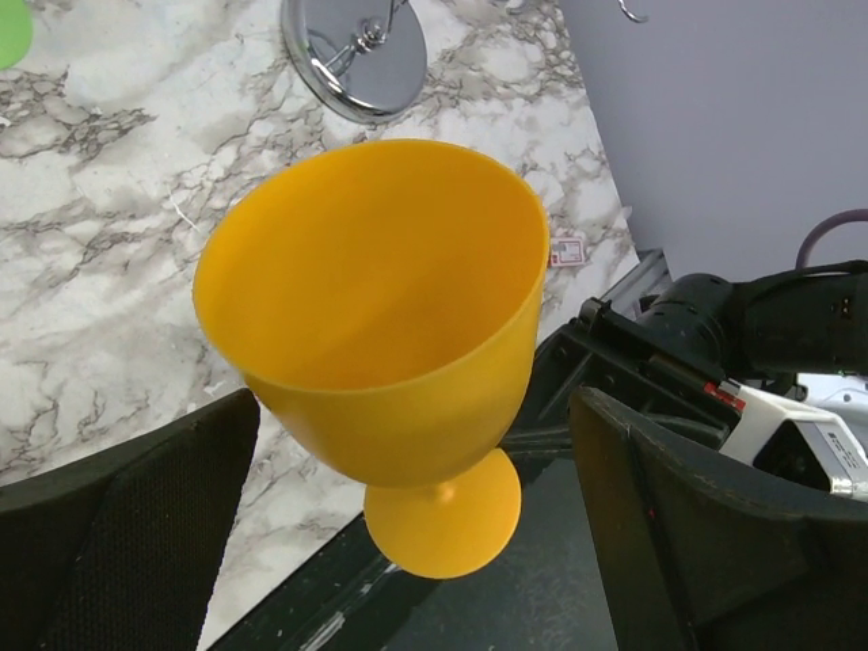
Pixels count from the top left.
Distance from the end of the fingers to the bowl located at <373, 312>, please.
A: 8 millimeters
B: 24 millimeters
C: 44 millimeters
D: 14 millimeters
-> C
